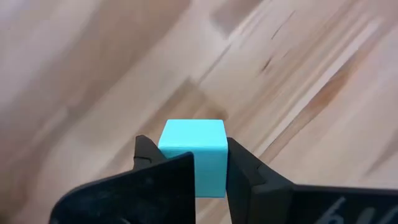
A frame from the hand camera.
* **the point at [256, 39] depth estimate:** 153 mm.
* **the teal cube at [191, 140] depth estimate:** 91 mm.
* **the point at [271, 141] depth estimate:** 170 mm.
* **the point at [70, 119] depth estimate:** 133 mm.
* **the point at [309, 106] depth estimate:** 173 mm.
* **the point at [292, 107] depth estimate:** 169 mm.
